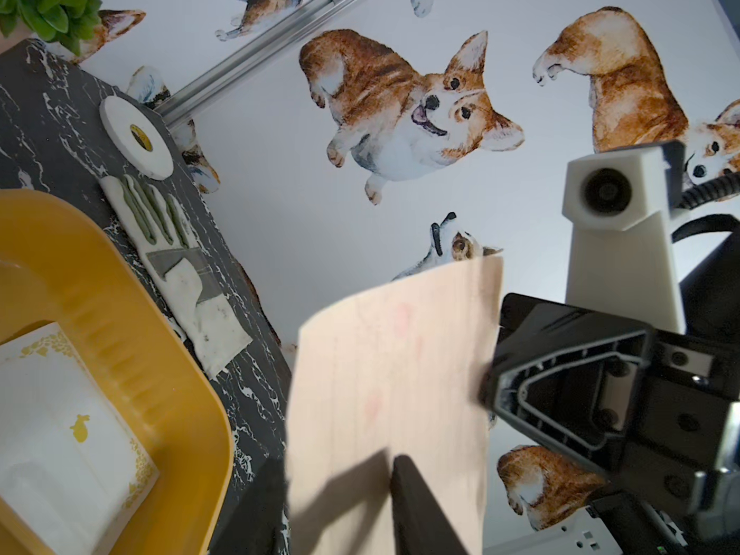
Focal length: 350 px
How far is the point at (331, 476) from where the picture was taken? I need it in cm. 8.0 cm or so.
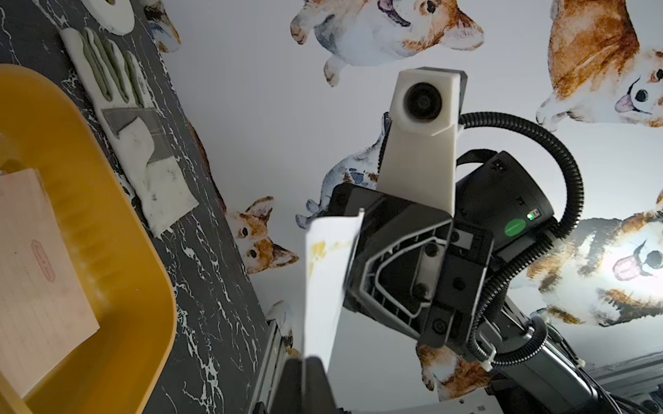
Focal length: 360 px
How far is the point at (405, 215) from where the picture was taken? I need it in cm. 19.0 cm or so.
